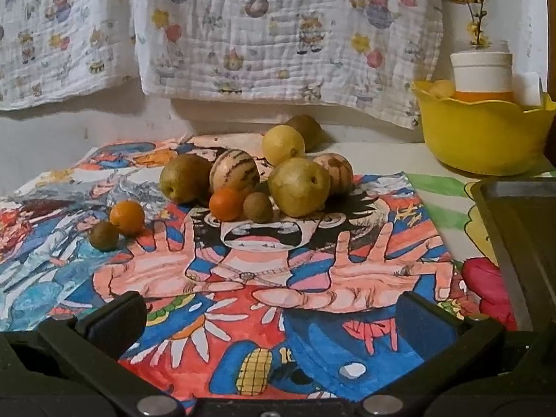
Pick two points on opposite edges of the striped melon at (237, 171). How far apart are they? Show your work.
True size ≈ 4.9 cm
Endpoints: (211, 169), (259, 174)
Size in pixels = √((259 - 211)² + (174 - 169)²) = 48 px
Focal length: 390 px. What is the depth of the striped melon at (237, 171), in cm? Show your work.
Depth = focal length · true size / size in pixels = 390 · 4.9 / 48 = 39.8 cm
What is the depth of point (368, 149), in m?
0.552
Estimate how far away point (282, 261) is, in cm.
28.8
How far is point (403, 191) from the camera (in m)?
0.382
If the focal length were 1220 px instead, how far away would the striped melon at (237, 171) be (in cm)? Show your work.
Depth = focal length · true size / size in pixels = 1220 · 4.9 / 48 = 124.5 cm
